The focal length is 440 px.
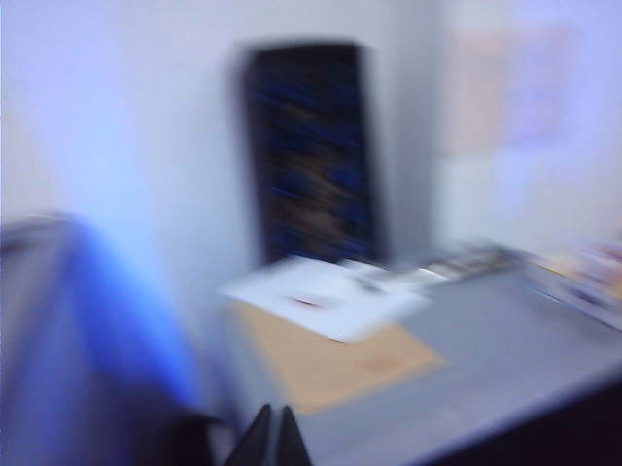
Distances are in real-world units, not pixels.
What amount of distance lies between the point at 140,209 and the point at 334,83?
0.412 metres

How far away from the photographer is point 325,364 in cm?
41.6

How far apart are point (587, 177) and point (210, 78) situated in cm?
79.2

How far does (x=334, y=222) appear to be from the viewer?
0.793 meters

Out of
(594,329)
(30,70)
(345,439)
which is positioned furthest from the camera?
(30,70)

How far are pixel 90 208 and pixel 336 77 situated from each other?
0.481 m

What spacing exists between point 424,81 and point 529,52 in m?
0.197

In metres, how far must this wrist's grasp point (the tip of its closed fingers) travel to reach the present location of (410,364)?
0.335

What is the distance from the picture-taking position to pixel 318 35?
83.0 cm

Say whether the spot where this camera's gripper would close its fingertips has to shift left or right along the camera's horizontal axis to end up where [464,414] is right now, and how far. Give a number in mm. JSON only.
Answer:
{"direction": "right", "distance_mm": 121}

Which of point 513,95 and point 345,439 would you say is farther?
point 513,95

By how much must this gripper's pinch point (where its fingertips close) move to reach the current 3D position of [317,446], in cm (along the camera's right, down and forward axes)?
(0.8, 11.8, 23.1)

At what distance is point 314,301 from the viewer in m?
0.537

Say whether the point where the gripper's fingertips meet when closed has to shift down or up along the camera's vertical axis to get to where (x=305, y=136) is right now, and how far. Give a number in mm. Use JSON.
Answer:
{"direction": "up", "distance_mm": 213}

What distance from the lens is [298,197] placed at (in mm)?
781

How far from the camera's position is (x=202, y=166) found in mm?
811

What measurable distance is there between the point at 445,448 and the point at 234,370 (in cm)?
20.3

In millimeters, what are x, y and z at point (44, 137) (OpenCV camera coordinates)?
(-436, -154, 703)

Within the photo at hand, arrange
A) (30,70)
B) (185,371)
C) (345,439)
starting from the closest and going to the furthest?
1. (345,439)
2. (30,70)
3. (185,371)

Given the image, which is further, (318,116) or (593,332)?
(318,116)

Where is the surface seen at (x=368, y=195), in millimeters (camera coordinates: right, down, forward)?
(92, -72, 820)

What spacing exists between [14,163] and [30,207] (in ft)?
0.238

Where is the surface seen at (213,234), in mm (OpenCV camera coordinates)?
(-205, 1, 854)

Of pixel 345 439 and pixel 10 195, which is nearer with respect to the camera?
pixel 345 439

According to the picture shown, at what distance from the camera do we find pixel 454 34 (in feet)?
2.370

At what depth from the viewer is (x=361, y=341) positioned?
44.8 cm

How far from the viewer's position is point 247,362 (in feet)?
1.419
